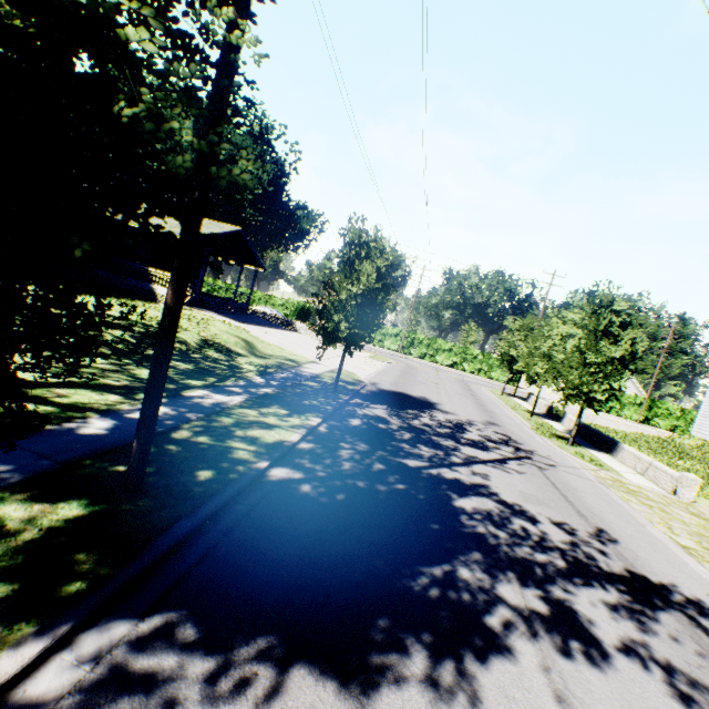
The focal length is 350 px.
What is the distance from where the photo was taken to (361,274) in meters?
12.0

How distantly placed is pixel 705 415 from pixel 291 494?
110ft

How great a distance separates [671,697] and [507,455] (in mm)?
8310

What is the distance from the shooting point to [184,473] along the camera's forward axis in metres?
5.52

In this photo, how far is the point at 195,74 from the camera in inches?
71.7

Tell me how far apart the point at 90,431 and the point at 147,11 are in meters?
6.31

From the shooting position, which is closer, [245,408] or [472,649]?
[472,649]

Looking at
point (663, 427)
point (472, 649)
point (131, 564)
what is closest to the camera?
point (131, 564)

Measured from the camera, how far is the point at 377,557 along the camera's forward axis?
4.96 meters

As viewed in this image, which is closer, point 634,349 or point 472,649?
point 472,649

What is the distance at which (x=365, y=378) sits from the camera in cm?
1997

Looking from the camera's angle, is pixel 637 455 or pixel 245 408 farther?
pixel 637 455

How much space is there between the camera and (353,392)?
49.0ft

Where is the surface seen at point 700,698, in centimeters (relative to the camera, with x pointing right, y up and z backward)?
(397, -395, -407)

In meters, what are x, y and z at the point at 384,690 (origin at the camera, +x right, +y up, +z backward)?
(0.27, -3.02, -3.19)

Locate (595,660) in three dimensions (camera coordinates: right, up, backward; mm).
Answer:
(2849, -3622, -4191)

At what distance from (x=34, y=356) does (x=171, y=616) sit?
2.81 meters

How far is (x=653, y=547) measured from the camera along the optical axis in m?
7.87

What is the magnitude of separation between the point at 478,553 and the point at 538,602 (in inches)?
39.6

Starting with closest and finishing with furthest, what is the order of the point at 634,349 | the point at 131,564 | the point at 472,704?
the point at 472,704 → the point at 131,564 → the point at 634,349

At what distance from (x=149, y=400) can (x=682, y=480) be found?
16.8 meters

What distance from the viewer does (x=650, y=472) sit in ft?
46.8

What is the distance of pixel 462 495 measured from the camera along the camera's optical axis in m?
7.84
